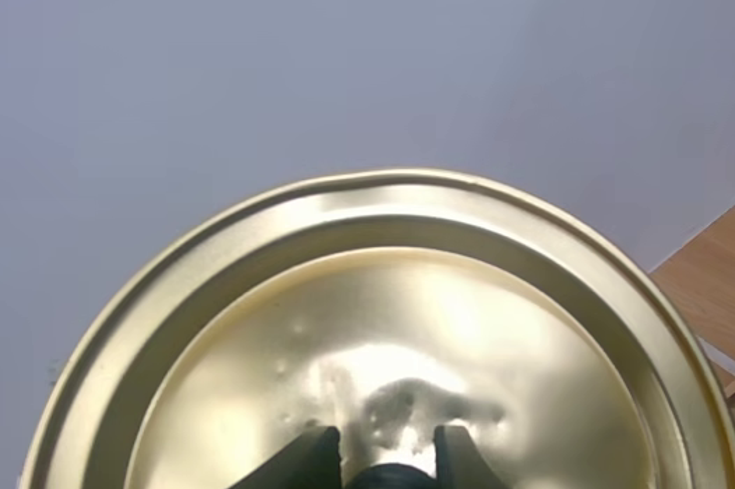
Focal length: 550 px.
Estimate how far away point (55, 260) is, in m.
0.277
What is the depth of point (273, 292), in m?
0.146
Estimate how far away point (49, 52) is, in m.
0.232
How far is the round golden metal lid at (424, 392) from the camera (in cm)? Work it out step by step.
Physical span: about 16.0 cm
Endpoints: (71, 357), (730, 424)
Apparent span = sqrt((730 - 71)^2 + (424 - 357)^2) = 662 px
Depth = focal length * physical span / apparent span = 550 * 16.0 / 662 = 13.3 cm
